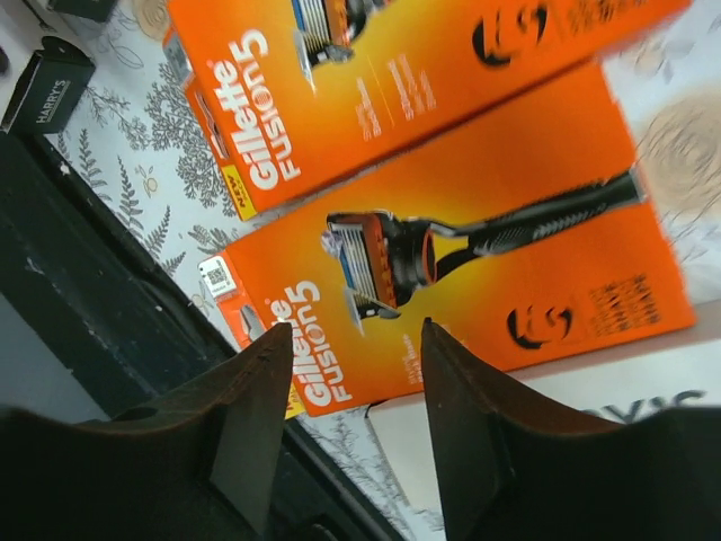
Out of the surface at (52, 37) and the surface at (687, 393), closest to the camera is the surface at (687, 393).
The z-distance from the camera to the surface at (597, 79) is 145 mm.
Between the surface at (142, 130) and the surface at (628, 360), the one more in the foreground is the surface at (628, 360).
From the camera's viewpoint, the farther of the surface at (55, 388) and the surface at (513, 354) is the surface at (55, 388).
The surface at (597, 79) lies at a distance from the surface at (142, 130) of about 227 mm.
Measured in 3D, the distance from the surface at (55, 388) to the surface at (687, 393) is 419 mm.
